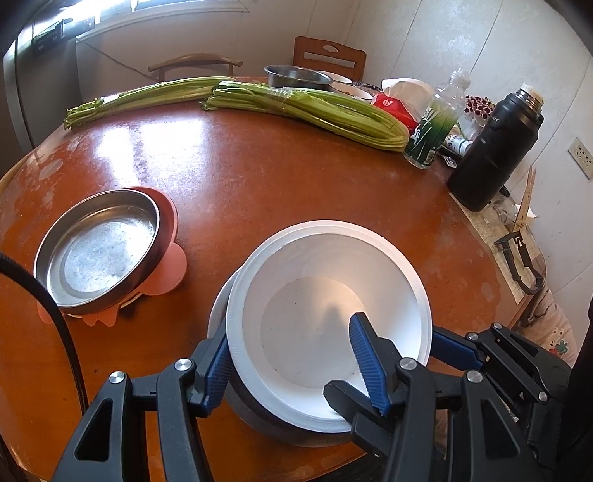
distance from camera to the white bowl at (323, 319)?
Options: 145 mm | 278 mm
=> 145 mm
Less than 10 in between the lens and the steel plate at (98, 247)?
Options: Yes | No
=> Yes
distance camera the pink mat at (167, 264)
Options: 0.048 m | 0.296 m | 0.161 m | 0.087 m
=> 0.161 m
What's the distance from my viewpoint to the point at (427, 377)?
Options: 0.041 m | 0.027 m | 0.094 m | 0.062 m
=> 0.062 m
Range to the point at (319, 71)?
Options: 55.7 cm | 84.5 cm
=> 55.7 cm
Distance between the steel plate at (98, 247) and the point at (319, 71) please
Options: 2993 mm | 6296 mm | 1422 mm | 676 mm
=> 676 mm
